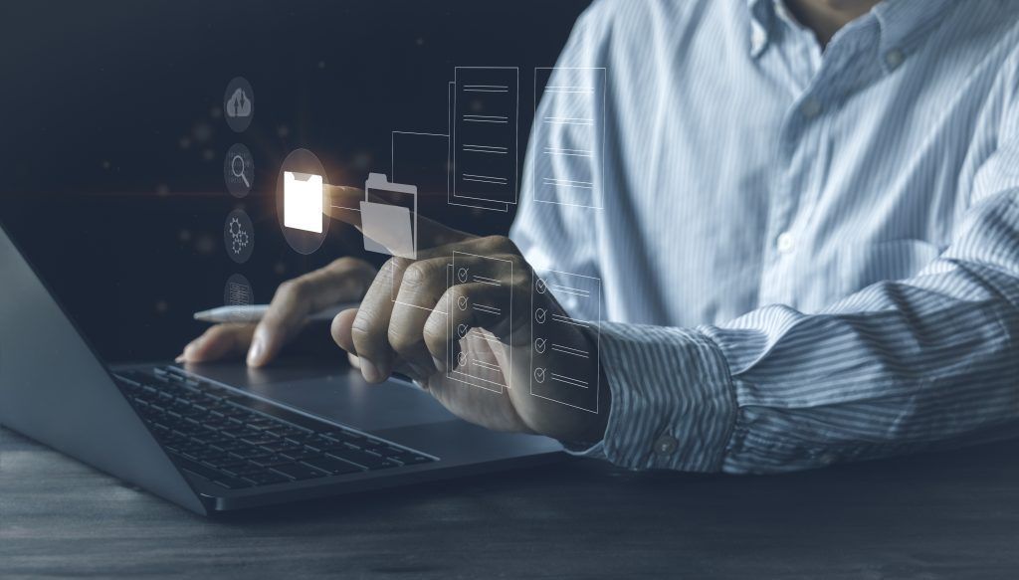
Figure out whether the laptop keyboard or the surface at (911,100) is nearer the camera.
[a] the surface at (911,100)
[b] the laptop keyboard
b
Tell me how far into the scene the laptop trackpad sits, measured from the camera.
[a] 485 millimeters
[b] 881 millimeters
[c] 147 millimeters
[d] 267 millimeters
b
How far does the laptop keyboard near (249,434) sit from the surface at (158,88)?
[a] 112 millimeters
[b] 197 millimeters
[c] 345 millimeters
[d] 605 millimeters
b
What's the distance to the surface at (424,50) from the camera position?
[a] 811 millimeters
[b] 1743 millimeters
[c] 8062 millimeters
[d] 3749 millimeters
a
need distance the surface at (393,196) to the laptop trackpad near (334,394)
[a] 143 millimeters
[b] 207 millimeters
a
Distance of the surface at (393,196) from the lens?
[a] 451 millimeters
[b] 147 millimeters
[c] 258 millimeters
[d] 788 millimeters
d
